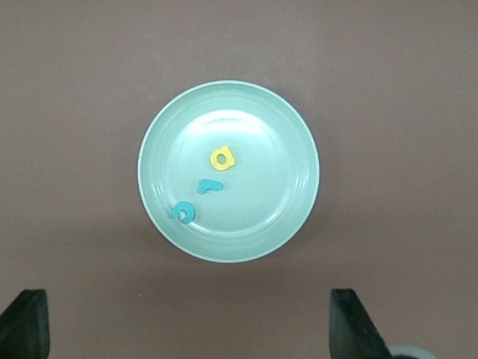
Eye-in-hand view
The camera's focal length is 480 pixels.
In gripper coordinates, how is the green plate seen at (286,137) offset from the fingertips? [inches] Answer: Right: 3.3 inches, up: 0.4 inches, forward: 14.6 inches
